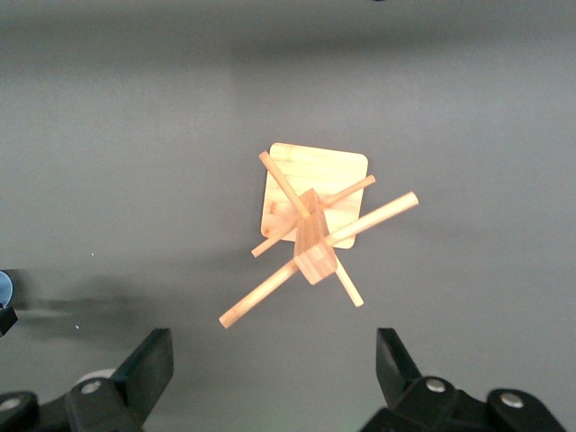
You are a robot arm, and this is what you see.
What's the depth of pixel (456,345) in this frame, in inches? 25.2 in
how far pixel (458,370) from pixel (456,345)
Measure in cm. 5.3 cm
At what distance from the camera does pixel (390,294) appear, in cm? 62.5 cm
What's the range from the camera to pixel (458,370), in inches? 25.5 in
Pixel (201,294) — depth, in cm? 64.0 cm
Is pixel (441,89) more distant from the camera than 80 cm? no
